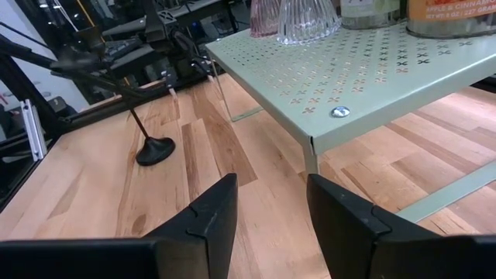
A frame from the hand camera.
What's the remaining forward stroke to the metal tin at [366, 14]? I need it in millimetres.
~157 millimetres
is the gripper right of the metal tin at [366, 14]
no
